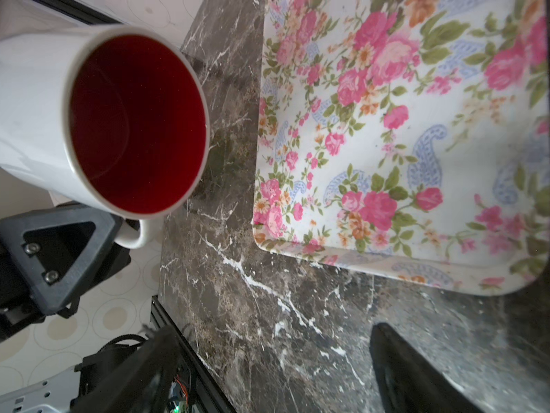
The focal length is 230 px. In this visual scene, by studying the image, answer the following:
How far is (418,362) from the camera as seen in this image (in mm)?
70

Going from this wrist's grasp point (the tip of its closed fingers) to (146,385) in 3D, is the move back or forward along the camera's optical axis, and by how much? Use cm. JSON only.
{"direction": "back", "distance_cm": 2.0}

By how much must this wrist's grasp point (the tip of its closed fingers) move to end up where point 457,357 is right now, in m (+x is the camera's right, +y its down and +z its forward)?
(0.095, 0.023, 0.024)

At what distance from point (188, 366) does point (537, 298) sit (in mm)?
452

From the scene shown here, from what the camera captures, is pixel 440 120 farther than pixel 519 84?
Yes

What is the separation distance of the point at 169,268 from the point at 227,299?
1.068ft

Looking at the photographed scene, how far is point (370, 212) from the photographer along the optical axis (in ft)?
0.53

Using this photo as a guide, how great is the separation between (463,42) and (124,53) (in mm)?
183

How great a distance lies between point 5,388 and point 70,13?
87.8 cm

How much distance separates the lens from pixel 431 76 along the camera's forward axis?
0.14 metres

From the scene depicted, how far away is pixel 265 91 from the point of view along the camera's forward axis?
266 millimetres

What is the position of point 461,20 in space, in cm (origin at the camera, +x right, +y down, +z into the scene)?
(10.3, -9.6, 12.6)

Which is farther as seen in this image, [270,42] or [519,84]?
[270,42]

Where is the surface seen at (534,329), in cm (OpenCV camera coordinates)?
(11.2, 5.0, 9.9)

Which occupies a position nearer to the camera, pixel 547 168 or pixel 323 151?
pixel 547 168

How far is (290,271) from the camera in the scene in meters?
0.23

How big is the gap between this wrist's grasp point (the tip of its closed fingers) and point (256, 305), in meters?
0.18

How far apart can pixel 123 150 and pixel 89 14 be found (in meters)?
0.75

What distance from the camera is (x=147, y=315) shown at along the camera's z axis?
2.325ft

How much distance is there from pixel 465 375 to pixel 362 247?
0.257 ft

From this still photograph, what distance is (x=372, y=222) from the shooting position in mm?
159

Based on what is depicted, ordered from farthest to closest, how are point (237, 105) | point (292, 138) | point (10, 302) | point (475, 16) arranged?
point (237, 105), point (292, 138), point (10, 302), point (475, 16)

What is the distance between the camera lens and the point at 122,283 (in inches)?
26.50

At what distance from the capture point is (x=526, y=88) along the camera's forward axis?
0.10m

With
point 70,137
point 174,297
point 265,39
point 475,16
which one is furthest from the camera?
point 174,297

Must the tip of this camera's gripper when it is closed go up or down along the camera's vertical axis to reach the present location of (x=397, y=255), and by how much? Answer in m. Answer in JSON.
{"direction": "up", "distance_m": 0.021}

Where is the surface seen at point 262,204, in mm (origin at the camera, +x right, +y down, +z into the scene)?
(-14, -2, 257)
